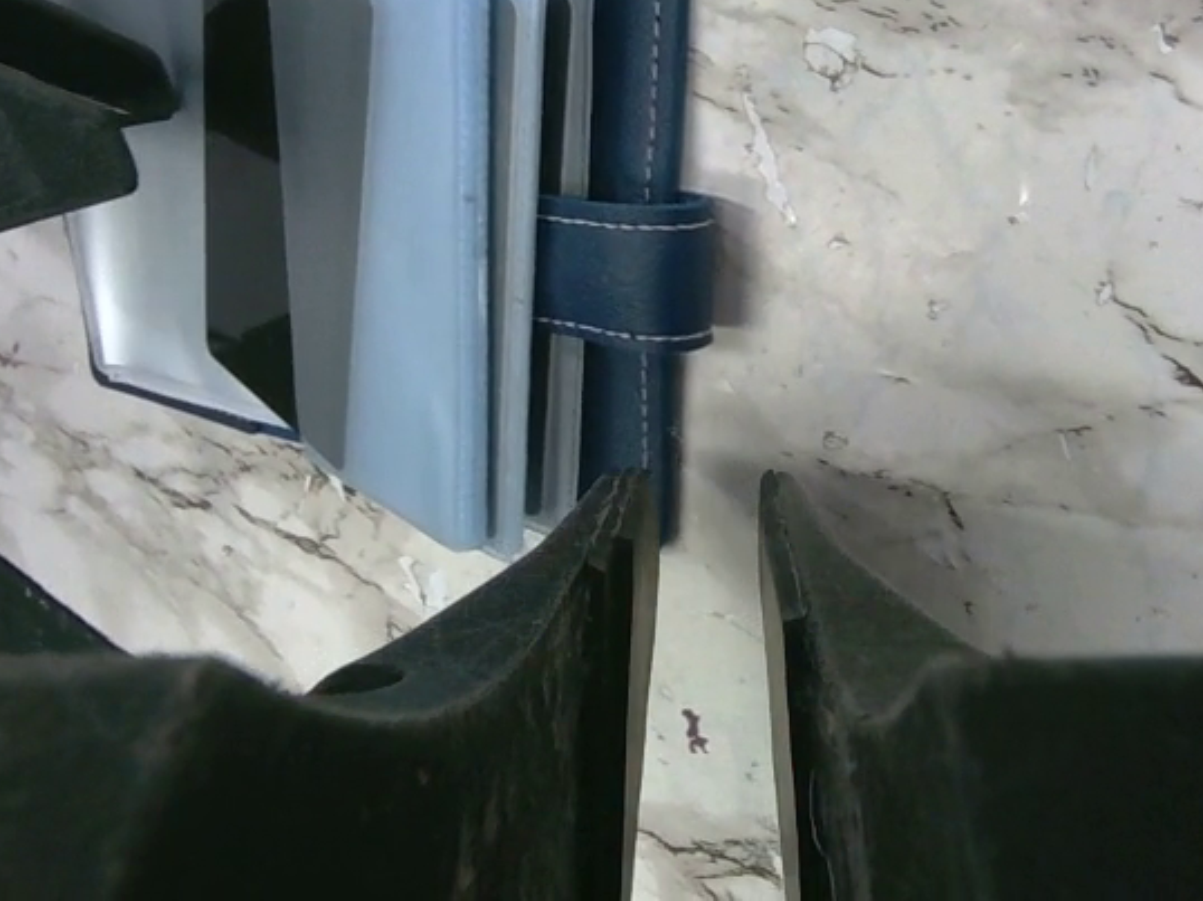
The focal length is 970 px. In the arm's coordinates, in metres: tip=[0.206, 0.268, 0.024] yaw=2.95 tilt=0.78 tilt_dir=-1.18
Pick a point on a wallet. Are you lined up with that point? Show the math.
Wallet: at (394, 273)
Where the gripper would land, going straight down: (739, 470)
Gap right in the picture ~ -0.048 m
Gap up in the picture ~ 0.033 m
Picture right, in the arm's axes = (cos(yaw), sin(yaw)) = (cos(2.95), sin(2.95)) = (-0.982, 0.190)
Picture up, in the arm's axes = (-sin(yaw), cos(yaw)) = (-0.190, -0.982)
Move = gap right * picture right + gap up * picture up = -0.048 * (-0.982, 0.190) + 0.033 * (-0.190, -0.982) = (0.041, -0.042) m
Goal = tip + move = (0.206, 0.268) + (0.041, -0.042) = (0.247, 0.226) m
Length of the move = sqrt(0.041**2 + (-0.042)**2) = 0.059 m
Lined up (within 0.02 m)? 0.059 >= 0.02, so no
